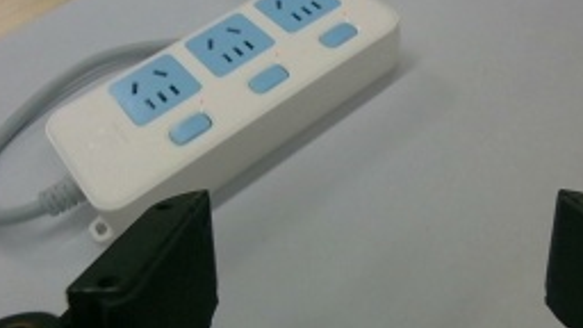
Give the true size of the power strip along its longest axis.
A: 25.4 centimeters
B: 16.4 centimeters
C: 10.6 centimeters
D: 39.3 centimeters
Answer: B
So how far away from us is the power strip in this picture?
A: 31.9 centimeters
B: 21.4 centimeters
Answer: B
